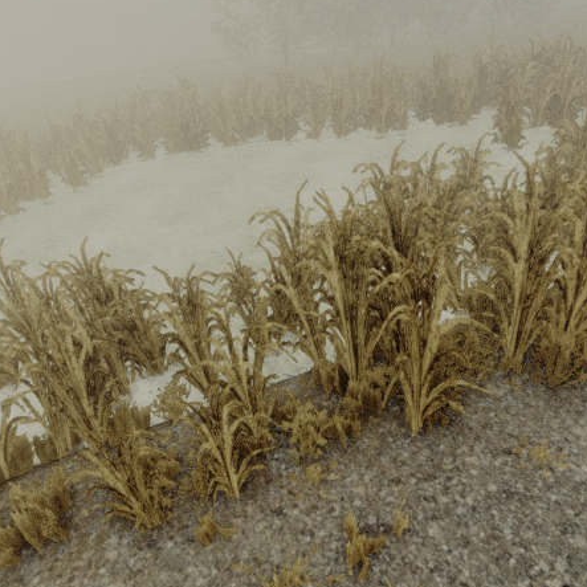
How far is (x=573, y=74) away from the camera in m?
12.0

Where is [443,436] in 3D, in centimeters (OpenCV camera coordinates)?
(135, 130, 373)

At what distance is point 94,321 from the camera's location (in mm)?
4948

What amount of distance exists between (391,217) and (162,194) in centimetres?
1064

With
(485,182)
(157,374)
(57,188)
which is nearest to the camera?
(157,374)

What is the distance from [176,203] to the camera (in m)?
12.5

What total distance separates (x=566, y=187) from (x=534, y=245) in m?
0.76

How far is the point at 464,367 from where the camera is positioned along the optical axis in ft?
14.2

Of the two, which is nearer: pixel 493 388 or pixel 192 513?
pixel 192 513

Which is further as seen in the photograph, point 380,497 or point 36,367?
point 36,367

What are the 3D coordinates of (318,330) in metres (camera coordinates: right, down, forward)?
(0.26, 0.40, 4.43)

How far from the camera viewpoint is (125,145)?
15.4 metres

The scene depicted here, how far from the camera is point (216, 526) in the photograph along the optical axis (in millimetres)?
3154

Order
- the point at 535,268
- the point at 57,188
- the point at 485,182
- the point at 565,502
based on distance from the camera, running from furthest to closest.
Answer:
1. the point at 57,188
2. the point at 485,182
3. the point at 535,268
4. the point at 565,502

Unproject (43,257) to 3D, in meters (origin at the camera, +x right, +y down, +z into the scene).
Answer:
(-6.00, -0.82, 10.26)

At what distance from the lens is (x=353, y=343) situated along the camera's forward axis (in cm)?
419

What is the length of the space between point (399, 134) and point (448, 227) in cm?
989

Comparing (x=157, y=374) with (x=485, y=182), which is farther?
(x=485, y=182)

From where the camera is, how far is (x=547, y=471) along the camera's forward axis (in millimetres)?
3332

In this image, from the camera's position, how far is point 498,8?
3271cm

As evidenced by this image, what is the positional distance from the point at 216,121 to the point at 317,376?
45.1ft

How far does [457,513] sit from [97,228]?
36.6 ft
